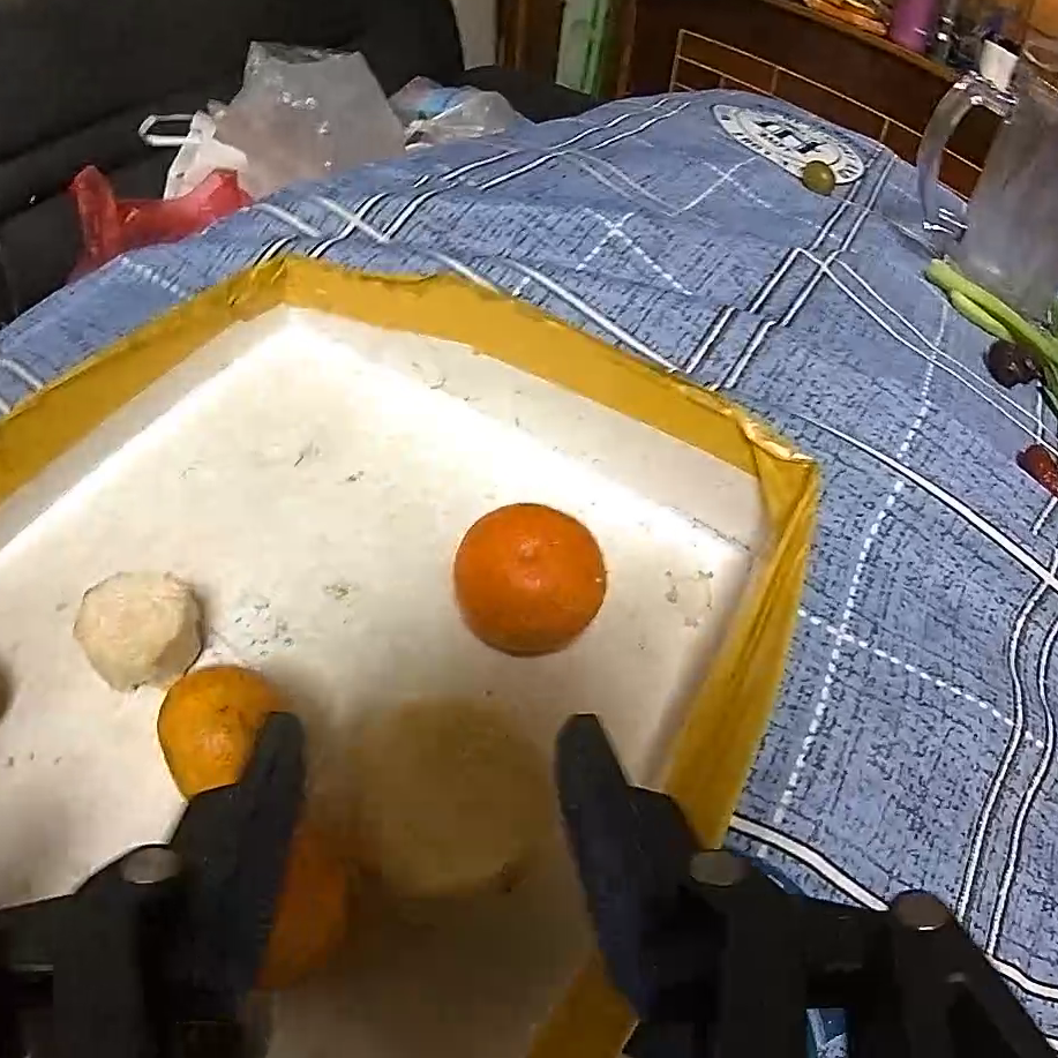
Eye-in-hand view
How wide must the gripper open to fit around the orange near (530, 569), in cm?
3.6
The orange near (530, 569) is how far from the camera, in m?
0.156
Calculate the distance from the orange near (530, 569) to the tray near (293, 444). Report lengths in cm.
9.1
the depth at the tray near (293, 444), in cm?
21.1
